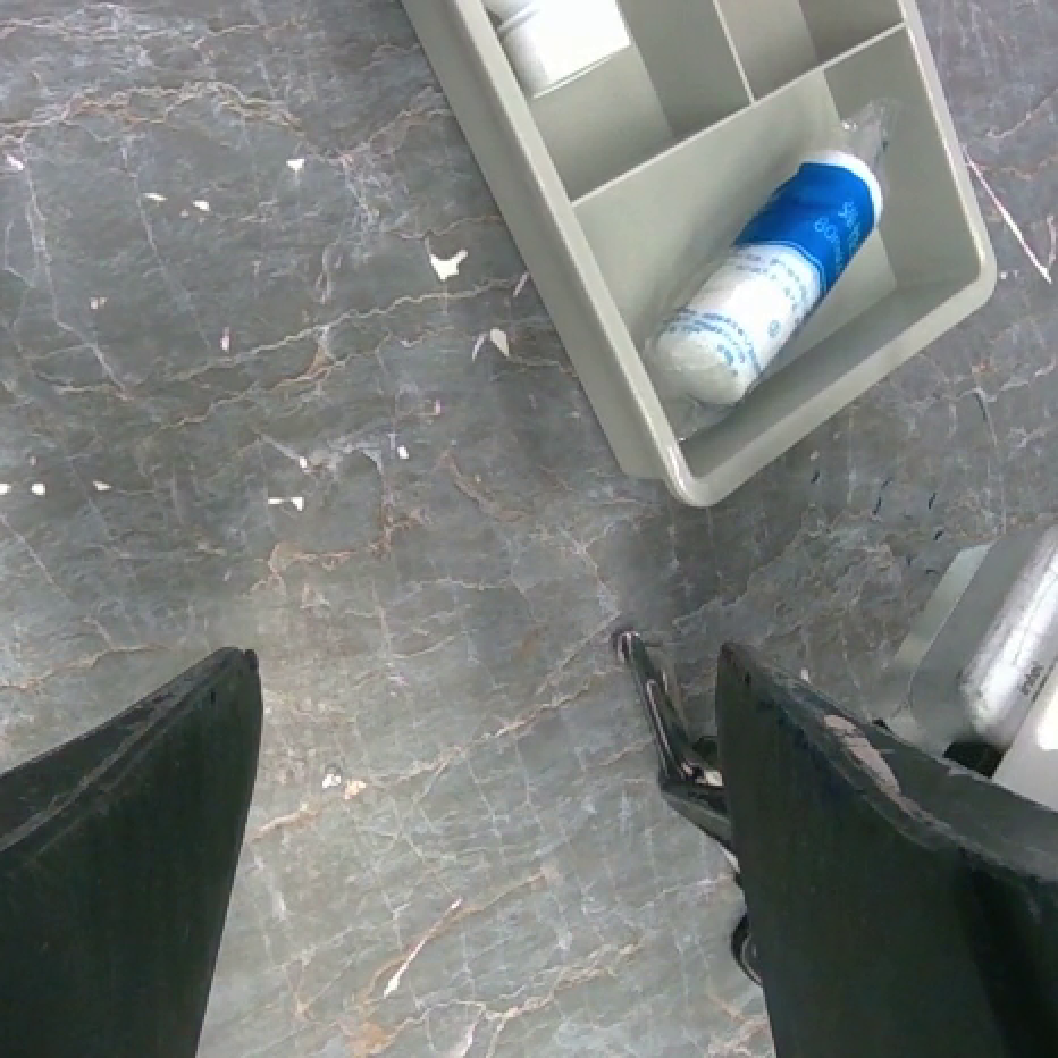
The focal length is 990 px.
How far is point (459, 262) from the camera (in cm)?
26.6
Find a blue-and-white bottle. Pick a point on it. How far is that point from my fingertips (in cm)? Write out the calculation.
Where the fingertips would meet: pixel (483, 671), depth ≈ 14.9 cm
Blue-and-white bottle: pixel (718, 341), depth ≈ 26.6 cm
Ahead = object depth − fingertip depth = 26.6 − 14.9 = 11.7 cm
Right of the fingertips ≈ 6.2 cm
Down from the fingertips ≈ -7.4 cm
Straight-line distance = √(ahead² + right² + down²) = √(11.7² + 6.2² + (-7.4)²) = 15.2 cm
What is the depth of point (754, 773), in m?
0.124
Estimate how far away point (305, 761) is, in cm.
25.9
